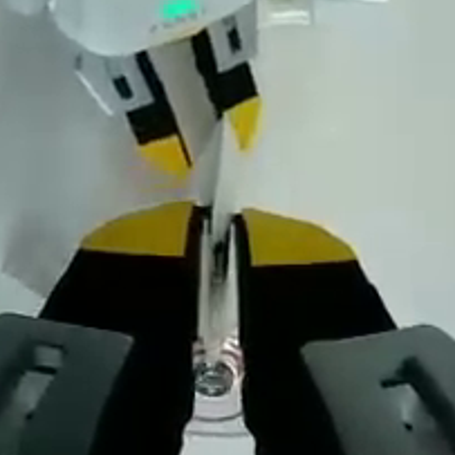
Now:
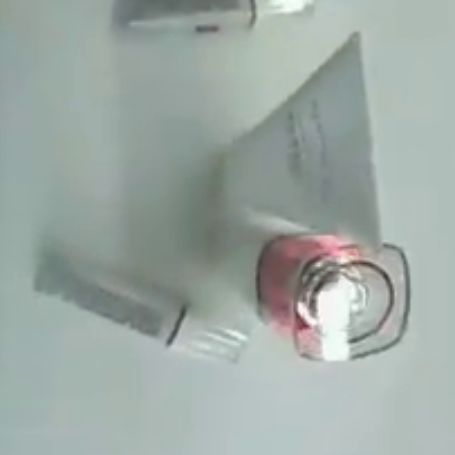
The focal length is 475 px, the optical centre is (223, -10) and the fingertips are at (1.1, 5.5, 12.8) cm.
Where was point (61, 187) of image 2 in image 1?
[42, 178]
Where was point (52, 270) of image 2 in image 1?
[21, 255]
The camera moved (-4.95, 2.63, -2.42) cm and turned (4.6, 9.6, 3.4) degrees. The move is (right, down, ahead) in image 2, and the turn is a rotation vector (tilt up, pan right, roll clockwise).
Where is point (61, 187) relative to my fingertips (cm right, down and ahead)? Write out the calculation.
Same point in image 1: (42, 178)
Lens distortion: noticeable, but triangulation still works here
Without the rotation = (42, 178) rotated by (-4.6, -9.6, -3.4) degrees = (-51, 256)
Parallax in x = -51 − 61 = -112 px
Pixels from centre = -51 − 223 = -274 px
Depth = (focal length × move right − pixels from centre × move ahead) / parallax = (475 × (-4.95) − (-274) × (-2.42)) / (-112) = (-2351.25 − 663.08) / (-112) = -3014.33 / (-112) = 26.9 cm
Right of the camera ≈ -10.2 cm
Down from the camera ≈ 12.5 cm
Offset = (right, down, depth) − fingertips = (-10.2, 12.5, 26.9) − (1.1, 5.5, 12.8) = (-11.3, 7.0, 14.1) cm
Between the fingers? no
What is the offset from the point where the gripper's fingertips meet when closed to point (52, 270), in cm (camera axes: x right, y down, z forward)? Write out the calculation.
Same point in image 1: (21, 255)
Lens distortion: too large to triangulate
Depth ≈ 21.8 cm
Right of the camera ≈ -9.5 cm
Down from the camera ≈ 15.6 cm
Offset = (right, down, depth) − fingertips = (-9.5, 15.6, 21.8) − (1.1, 5.5, 12.8) = (-10.6, 10.1, 9.0) cm
Between the fingers? no
